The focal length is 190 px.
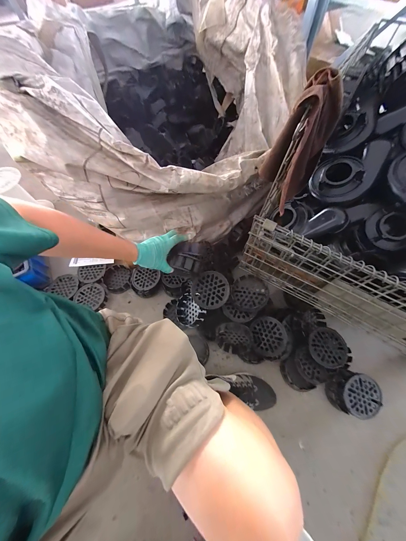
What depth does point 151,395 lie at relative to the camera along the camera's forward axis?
286mm

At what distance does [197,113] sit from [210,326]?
1.23m

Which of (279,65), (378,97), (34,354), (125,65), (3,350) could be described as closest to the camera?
(3,350)

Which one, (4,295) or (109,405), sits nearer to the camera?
(4,295)

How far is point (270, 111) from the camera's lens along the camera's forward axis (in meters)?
0.68

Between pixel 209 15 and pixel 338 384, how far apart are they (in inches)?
59.23

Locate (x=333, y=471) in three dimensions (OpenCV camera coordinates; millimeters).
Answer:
(400, 615, 582)

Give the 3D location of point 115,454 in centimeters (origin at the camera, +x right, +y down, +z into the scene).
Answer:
(-15.3, 32.3, 33.5)

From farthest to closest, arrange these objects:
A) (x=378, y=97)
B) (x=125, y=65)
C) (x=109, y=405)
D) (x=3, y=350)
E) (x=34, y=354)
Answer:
(x=125, y=65) → (x=378, y=97) → (x=109, y=405) → (x=34, y=354) → (x=3, y=350)

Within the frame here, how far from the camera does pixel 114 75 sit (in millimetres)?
1053

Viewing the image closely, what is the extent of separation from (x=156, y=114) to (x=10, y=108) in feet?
2.87

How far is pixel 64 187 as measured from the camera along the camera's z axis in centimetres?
59.2

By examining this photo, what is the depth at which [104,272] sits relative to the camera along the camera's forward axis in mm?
894

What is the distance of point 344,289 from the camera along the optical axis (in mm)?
541

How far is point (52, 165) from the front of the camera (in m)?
0.53

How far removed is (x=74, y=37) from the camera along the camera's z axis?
69.2 cm

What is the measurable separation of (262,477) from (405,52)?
902 millimetres

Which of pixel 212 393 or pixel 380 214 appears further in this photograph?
pixel 380 214

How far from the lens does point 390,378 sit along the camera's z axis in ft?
2.32

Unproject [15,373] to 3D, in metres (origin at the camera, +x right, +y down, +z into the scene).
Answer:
(-0.178, 0.098, 0.181)

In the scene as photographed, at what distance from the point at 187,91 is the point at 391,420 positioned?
1.78 metres

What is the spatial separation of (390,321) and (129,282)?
915 millimetres

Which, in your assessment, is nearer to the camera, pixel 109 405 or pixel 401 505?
pixel 109 405
